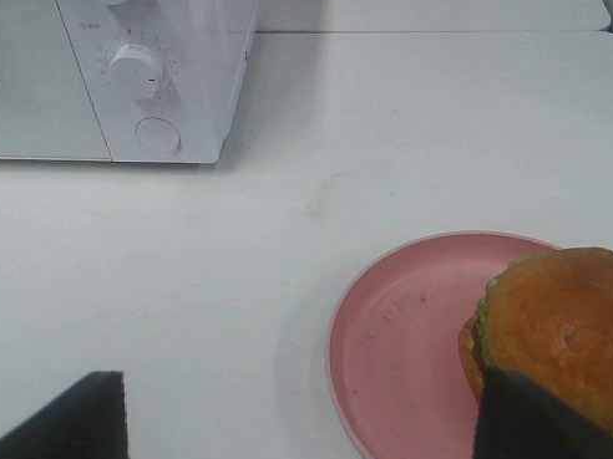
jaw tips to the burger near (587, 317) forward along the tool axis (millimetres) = 170
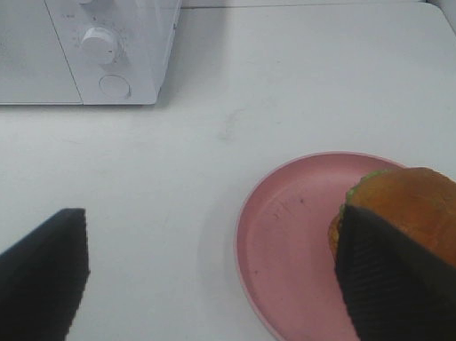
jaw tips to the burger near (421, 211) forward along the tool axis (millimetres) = 166
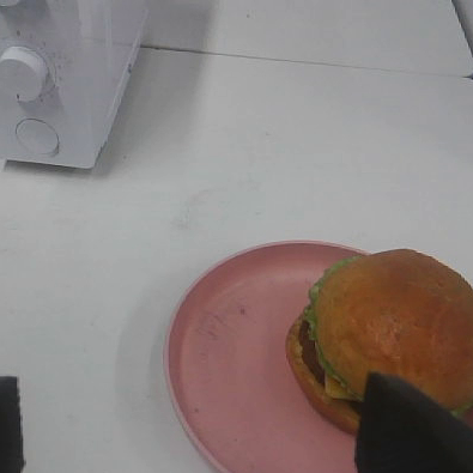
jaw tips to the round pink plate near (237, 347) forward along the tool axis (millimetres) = 267
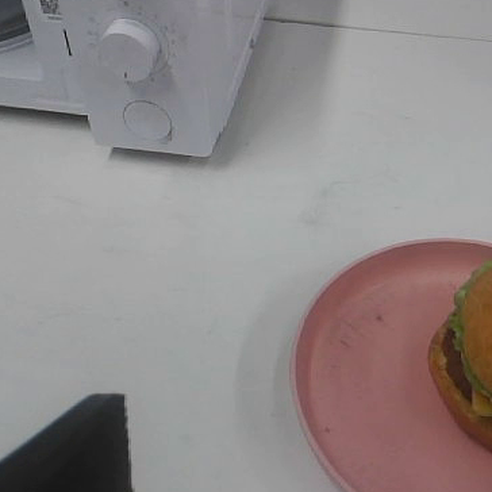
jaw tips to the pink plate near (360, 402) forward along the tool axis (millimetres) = 241
